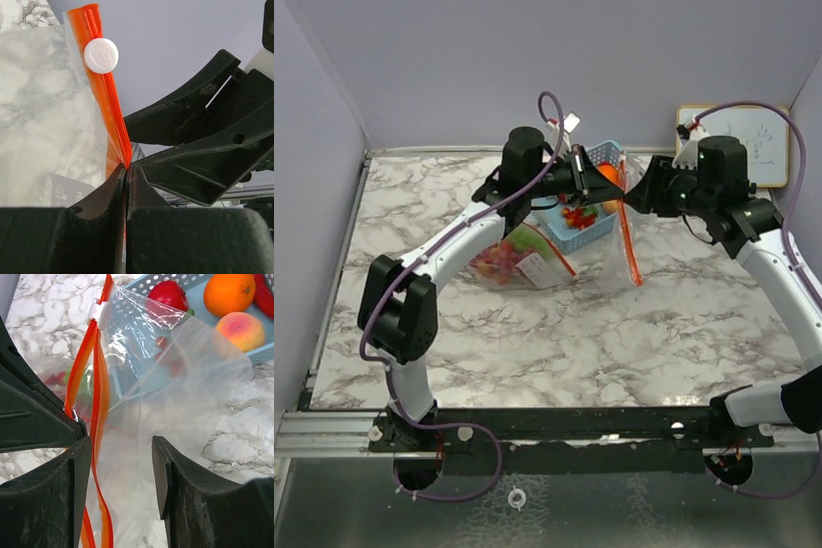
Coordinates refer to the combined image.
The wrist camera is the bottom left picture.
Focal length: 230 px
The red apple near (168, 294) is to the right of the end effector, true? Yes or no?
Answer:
yes
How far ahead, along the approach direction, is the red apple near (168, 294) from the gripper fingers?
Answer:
about 31.2 centimetres
